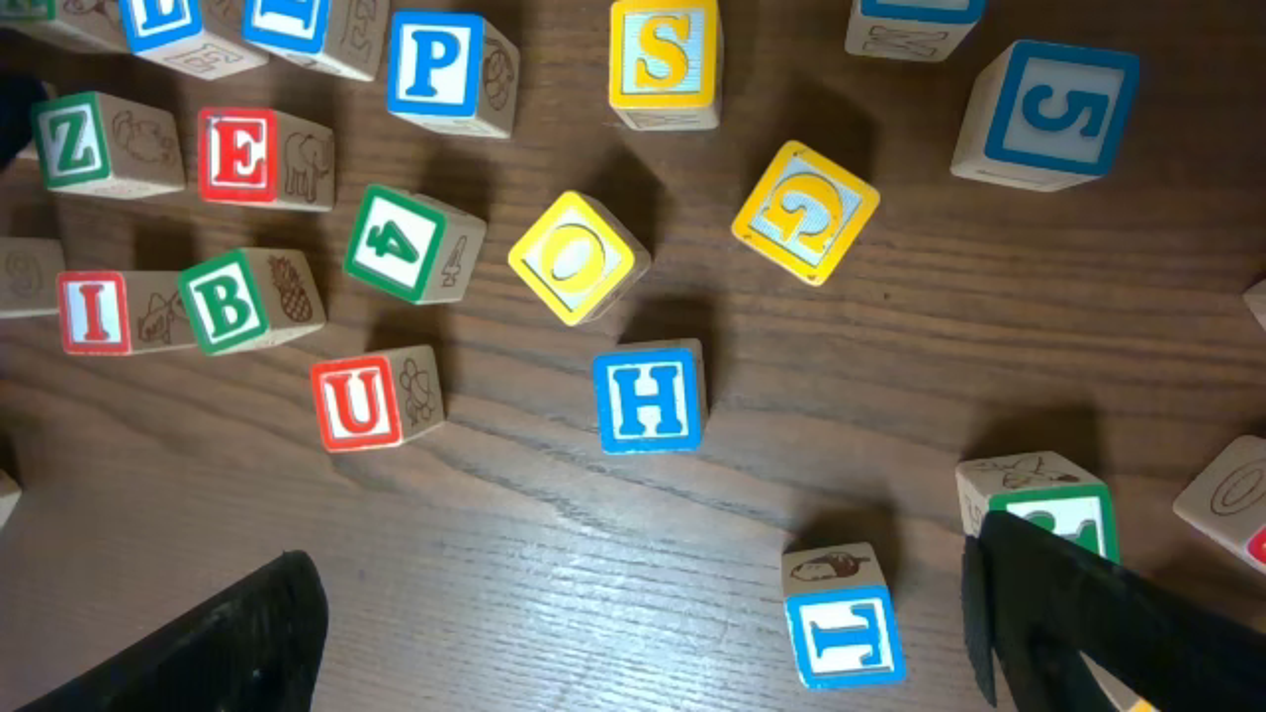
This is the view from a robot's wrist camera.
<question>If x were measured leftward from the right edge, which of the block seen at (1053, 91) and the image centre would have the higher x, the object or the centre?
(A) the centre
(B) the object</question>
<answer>(A)</answer>
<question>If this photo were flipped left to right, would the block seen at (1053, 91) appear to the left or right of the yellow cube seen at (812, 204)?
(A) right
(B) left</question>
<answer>(B)</answer>
